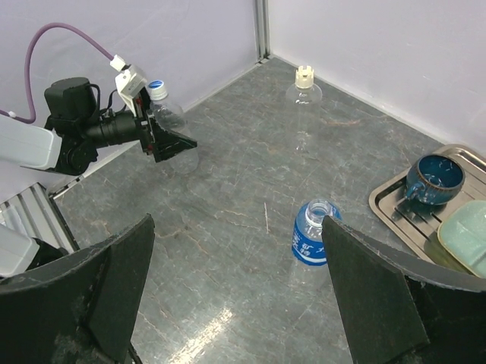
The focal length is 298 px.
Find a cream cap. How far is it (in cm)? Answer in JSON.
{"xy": [305, 73], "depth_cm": 52.3}
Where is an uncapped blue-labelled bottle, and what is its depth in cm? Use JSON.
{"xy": [311, 235], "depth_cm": 35.1}
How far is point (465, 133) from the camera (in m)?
0.609
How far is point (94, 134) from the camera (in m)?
0.506
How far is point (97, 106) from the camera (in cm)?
49.9
